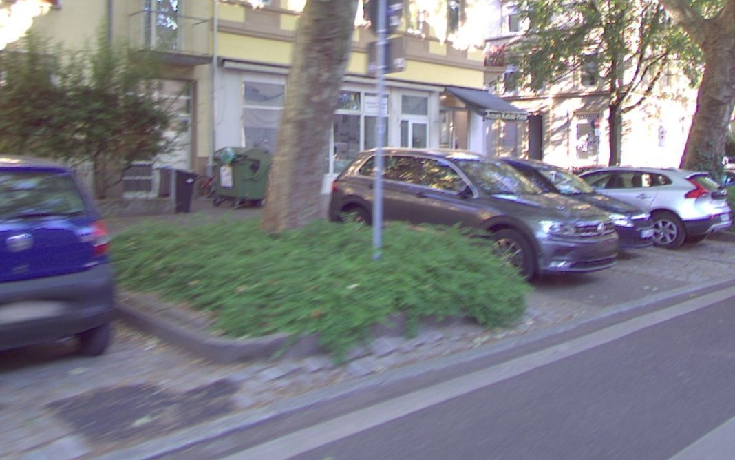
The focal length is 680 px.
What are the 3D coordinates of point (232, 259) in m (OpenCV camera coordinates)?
(-1.27, 0.26, 6.43)

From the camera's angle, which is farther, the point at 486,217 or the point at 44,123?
the point at 44,123

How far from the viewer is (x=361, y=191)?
34.6 ft

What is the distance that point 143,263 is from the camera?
720 cm

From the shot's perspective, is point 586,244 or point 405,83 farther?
point 405,83

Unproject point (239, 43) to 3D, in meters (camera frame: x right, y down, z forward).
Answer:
(-3.74, -5.23, 19.31)

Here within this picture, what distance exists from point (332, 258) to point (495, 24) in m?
39.8

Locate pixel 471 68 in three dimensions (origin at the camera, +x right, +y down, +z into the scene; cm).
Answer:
(412, -621, 2729)

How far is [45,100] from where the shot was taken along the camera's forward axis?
39.8 feet

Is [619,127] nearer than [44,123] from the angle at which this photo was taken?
No

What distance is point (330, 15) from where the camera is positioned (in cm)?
678

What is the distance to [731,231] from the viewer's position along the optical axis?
14.4 m

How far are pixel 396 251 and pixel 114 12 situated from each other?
13.3 m

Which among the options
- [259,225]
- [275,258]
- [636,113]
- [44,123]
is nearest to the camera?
[275,258]

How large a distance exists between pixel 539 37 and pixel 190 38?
20.5 m

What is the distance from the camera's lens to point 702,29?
1606cm

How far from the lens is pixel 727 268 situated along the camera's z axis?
430 inches

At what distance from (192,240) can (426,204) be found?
144 inches

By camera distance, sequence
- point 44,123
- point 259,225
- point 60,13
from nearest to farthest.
1. point 259,225
2. point 44,123
3. point 60,13

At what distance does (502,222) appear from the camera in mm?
9335

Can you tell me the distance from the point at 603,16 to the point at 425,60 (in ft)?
47.7

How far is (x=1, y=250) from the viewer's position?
4501mm

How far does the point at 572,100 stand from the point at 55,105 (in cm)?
3377
